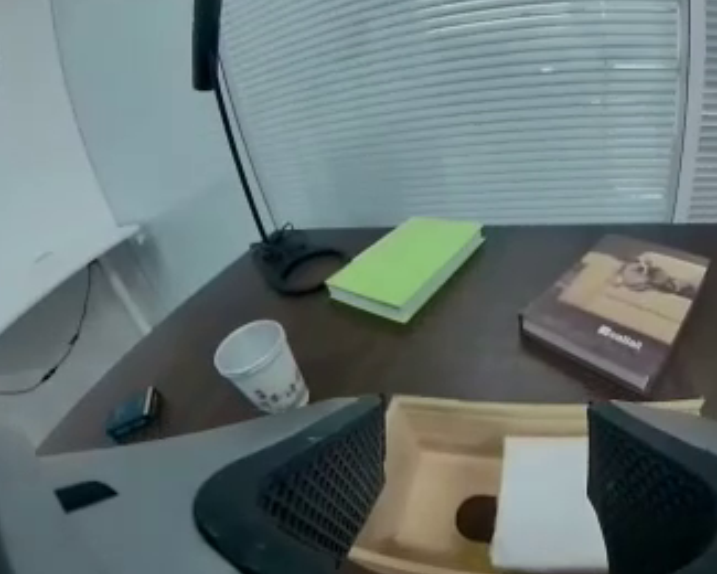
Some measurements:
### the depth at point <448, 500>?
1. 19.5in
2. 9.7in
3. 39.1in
2.

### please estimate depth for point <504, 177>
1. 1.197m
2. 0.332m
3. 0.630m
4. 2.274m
3.

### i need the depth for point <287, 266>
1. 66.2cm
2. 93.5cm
1.

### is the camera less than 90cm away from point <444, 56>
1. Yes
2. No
1.

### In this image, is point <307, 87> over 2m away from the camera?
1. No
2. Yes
1.

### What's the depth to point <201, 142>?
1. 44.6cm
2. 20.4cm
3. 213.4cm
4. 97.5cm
4.

